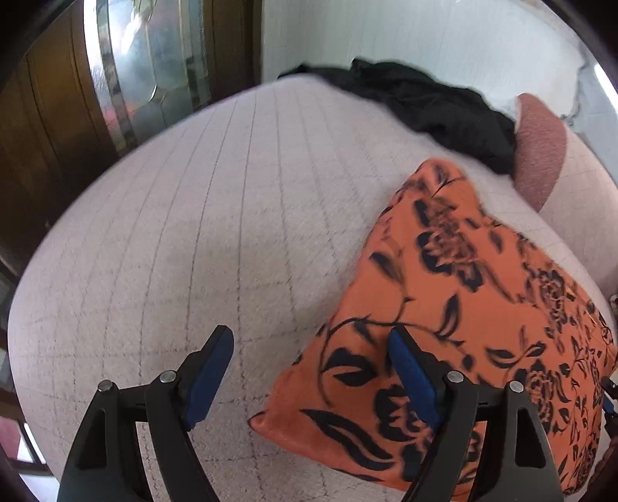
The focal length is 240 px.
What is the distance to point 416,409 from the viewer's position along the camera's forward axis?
0.072 metres

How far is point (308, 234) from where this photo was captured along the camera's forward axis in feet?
0.589

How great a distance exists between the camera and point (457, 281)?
0.137m

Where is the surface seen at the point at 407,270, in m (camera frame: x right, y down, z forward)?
(0.063, 0.004, 0.141)

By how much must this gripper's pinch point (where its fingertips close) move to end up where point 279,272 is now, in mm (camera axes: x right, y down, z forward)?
(-19, -29, 30)

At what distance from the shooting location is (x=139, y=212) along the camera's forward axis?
18.3 centimetres

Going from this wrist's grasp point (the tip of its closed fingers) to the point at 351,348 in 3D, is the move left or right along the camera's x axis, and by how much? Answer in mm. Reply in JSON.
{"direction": "right", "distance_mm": 21}

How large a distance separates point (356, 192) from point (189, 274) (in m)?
0.161

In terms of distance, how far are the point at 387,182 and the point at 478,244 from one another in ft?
0.372

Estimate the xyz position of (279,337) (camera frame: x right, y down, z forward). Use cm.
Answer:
(-1.7, 4.4, 13.6)

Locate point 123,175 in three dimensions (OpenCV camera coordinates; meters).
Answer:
(-0.242, -0.117, 0.221)

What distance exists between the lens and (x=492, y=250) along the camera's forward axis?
162mm

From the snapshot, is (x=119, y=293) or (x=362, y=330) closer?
(x=362, y=330)

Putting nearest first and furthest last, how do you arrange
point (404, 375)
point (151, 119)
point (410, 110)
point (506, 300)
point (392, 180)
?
point (404, 375), point (506, 300), point (392, 180), point (410, 110), point (151, 119)

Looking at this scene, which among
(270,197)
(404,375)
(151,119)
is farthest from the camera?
(151,119)

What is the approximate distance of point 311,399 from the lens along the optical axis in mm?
91

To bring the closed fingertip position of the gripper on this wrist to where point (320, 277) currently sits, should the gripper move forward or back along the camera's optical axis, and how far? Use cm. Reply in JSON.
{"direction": "forward", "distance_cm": 3.0}

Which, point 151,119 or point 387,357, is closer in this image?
point 387,357

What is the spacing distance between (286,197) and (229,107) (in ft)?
0.831

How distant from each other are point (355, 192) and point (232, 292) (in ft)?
0.468

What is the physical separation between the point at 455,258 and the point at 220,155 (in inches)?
9.92

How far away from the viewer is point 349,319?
11.7 centimetres

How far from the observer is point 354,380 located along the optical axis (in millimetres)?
98

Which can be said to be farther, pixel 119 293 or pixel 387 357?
pixel 119 293

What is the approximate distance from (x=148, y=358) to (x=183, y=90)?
0.727 metres

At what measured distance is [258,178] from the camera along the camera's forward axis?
0.694 feet

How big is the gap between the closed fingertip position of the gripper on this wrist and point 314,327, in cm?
1.2
